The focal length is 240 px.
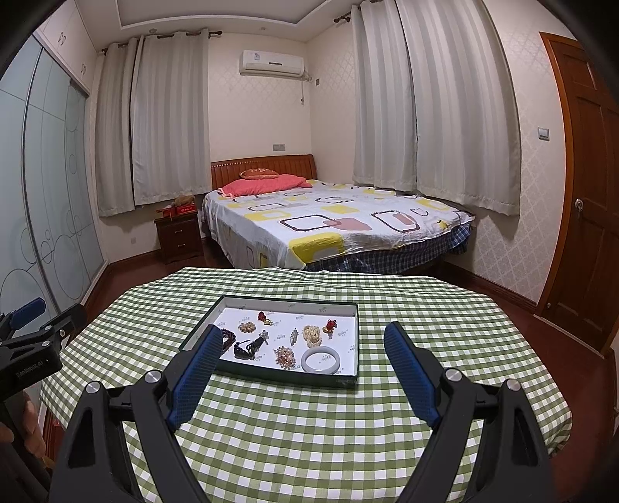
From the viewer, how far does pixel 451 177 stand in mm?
1349

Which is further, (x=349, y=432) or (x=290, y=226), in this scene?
(x=290, y=226)

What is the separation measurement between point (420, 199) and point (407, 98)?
2.835 ft

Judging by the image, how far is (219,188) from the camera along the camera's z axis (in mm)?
2276

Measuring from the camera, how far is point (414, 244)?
108.0 cm

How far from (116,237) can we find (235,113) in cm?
196.4

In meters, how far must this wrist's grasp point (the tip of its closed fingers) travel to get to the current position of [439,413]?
0.085

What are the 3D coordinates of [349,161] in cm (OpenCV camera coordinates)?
(52.7, -114.3, 240.1)

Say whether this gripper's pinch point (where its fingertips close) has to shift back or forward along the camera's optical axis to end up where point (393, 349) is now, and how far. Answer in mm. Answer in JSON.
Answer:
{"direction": "back", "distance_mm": 24}

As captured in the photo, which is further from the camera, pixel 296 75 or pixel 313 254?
pixel 296 75

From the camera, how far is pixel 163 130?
6.104 feet

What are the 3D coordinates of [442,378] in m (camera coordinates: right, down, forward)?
(0.053, 0.043, 0.071)

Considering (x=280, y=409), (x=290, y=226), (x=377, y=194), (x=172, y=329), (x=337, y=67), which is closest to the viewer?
(x=280, y=409)

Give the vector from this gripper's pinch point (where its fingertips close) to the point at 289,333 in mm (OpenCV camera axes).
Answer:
(-27, 102, 343)

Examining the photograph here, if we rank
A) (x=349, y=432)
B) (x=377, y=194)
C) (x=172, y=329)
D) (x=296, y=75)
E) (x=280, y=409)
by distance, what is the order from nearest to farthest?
(x=349, y=432) < (x=280, y=409) < (x=172, y=329) < (x=377, y=194) < (x=296, y=75)

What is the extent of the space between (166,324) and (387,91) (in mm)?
2240

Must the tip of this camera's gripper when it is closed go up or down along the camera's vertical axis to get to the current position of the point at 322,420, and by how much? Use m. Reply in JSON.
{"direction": "down", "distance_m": 0.186}

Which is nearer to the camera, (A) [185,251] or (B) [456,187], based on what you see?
(B) [456,187]

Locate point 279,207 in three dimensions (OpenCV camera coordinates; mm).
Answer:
(-130, -348, 1391)

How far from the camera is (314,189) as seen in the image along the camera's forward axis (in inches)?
87.18

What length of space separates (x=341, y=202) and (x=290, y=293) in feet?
3.423

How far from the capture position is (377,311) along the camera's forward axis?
1.723 feet

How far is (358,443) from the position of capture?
0.243 meters

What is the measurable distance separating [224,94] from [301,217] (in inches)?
86.96

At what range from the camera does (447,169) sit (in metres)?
1.358

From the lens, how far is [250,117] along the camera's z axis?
2.389 m

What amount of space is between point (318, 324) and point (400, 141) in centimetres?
177.8
